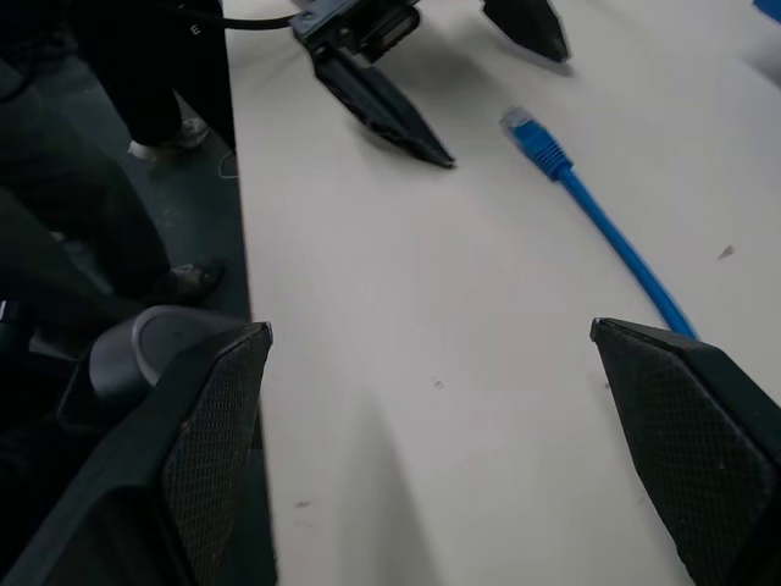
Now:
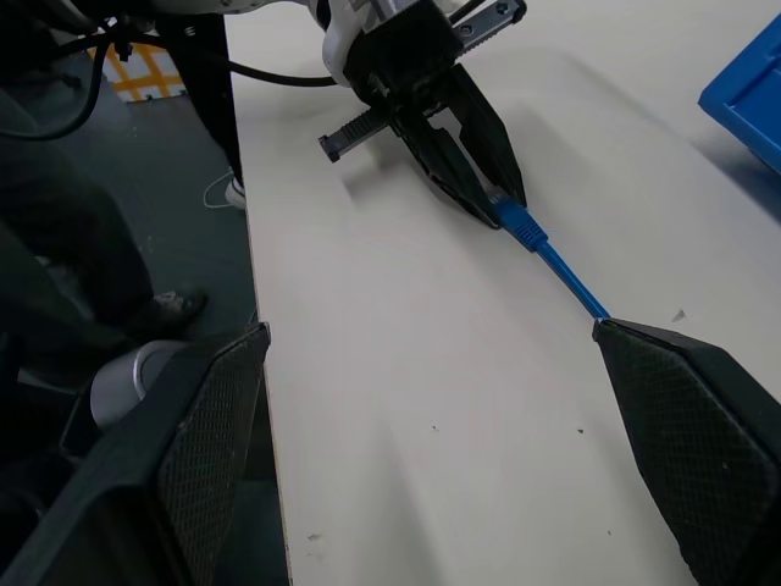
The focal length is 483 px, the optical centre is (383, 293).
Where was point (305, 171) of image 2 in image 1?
[298, 111]
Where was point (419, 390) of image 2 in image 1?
[419, 342]
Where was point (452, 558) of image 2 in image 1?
[454, 531]
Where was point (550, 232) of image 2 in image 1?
[573, 163]
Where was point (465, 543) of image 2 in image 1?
[470, 514]
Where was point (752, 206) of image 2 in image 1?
out of view
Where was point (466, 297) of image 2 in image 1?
[475, 238]
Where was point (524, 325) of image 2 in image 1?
[541, 266]
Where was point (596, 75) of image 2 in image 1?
out of view
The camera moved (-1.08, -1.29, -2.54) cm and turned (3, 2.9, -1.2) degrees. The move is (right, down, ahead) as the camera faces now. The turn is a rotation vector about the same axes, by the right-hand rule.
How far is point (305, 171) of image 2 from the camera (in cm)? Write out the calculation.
In image 1: (298, 111)
Lens distortion: small
Without the rotation = (298, 111) rotated by (-3, -2.9, 1.2) degrees = (278, 136)
Shift in y = 136 - 171 = -35 px
Pixels from centre = 136 - 293 = -157 px
Depth = (focal length * move down - pixels from centre * move ahead) / shift = (483 * (-1.29) - (-157) * (-2.54)) / (-35) = (-623.07 - 398.78) / (-35) = -1021.85 / (-35) = 29.2 cm
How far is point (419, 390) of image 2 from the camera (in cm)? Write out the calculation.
In image 1: (419, 342)
Lens distortion: small
Without the rotation = (419, 342) rotated by (-3, -2.9, 1.2) degrees = (393, 368)
Shift in x = 393 - 419 = -26 px
Pixels from centre = 393 - 383 = 10 px
Depth = (focal length * move right - pixels from centre * move ahead) / shift = (483 * (-1.08) - 10 * (-2.54)) / (-26) = (-521.64 - (-25.4)) / (-26) = -496.24 / (-26) = 19.1 cm
